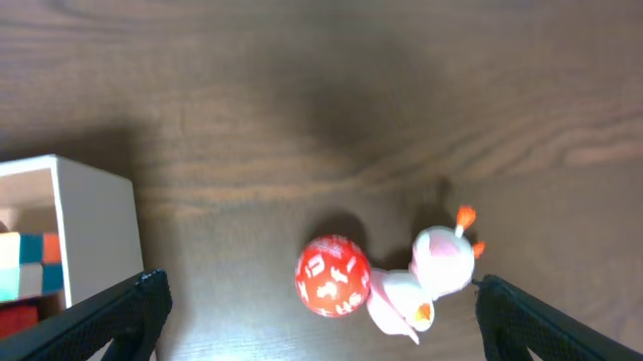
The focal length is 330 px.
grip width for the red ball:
5.9 cm.
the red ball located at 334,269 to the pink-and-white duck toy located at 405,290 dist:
6.6 cm.
